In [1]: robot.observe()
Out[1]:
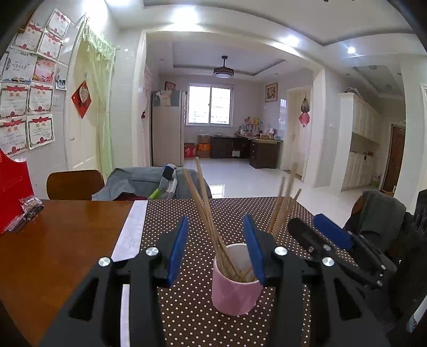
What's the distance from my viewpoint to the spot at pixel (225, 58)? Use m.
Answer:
3.12
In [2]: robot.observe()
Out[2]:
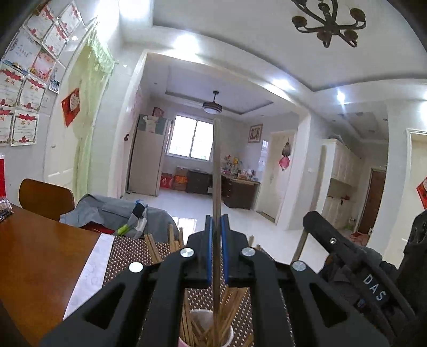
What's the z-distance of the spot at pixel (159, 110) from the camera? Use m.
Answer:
3.49
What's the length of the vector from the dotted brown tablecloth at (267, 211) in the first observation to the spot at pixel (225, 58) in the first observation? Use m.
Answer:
3.92
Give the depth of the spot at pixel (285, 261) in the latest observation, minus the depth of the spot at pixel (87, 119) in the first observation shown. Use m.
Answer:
0.46
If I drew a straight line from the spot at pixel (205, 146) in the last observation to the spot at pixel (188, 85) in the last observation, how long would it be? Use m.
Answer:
2.06
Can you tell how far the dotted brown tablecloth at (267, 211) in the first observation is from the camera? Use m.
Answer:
0.55
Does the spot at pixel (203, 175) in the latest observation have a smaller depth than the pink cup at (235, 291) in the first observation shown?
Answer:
No.
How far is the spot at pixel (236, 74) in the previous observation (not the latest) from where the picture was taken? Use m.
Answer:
4.01
